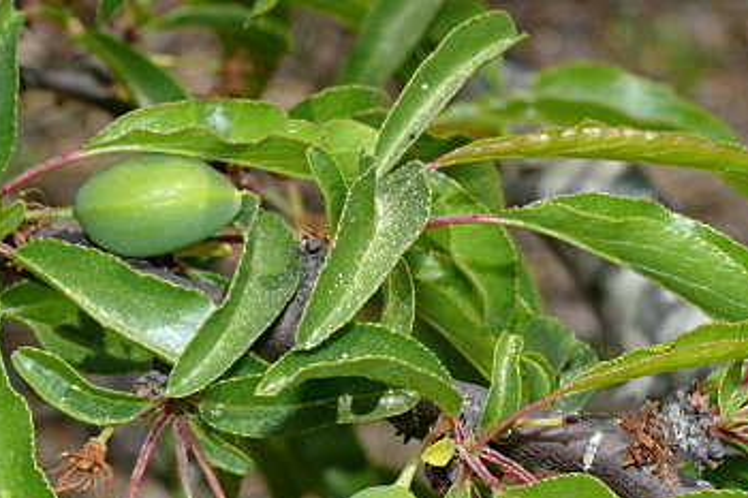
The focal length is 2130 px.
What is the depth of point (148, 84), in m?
0.343
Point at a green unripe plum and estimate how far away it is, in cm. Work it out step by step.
Pixel: (154, 204)
Endpoints: (75, 212), (240, 197)
Apparent size = sqrt((240 - 75)^2 + (212 - 197)^2) = 166 px
Real size: about 2.0 cm
Distance from the camera = focal length * real size / apparent size = 2130 * 2.0 / 166 = 25.7 cm
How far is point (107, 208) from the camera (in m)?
0.264
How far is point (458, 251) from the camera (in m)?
0.277
